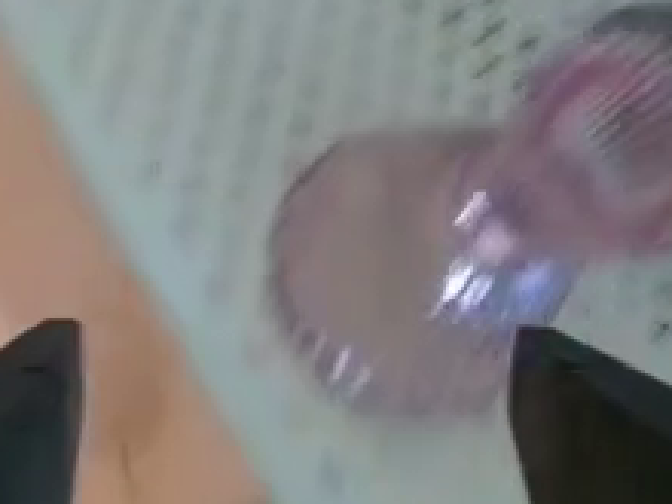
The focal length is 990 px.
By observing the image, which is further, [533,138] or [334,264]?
[334,264]

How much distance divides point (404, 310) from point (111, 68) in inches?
3.39

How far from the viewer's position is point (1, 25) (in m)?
0.220

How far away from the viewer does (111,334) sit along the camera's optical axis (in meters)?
0.341

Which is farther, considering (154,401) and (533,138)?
(154,401)

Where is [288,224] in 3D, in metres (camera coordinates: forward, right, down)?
(0.228, -0.011, -0.006)

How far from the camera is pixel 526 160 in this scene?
6.61 inches

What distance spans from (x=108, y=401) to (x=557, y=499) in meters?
0.258

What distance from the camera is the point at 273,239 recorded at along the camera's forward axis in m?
0.228

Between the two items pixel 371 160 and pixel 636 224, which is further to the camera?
pixel 371 160

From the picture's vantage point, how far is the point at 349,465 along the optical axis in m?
0.215

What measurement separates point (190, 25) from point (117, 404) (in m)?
0.152

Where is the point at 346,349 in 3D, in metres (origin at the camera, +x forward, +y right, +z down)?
(0.219, 0.002, 0.021)

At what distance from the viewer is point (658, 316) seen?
0.262 meters

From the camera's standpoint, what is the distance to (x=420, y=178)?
0.213 meters

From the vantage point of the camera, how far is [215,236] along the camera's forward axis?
223 mm

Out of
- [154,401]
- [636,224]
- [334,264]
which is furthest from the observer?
[154,401]

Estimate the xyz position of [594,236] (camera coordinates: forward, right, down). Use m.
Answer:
(0.160, 0.039, -0.003)

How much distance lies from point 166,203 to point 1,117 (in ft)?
0.506

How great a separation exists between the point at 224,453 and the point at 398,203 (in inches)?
6.25

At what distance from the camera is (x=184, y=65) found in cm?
23.1

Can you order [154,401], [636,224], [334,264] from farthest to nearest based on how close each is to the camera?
[154,401] → [334,264] → [636,224]
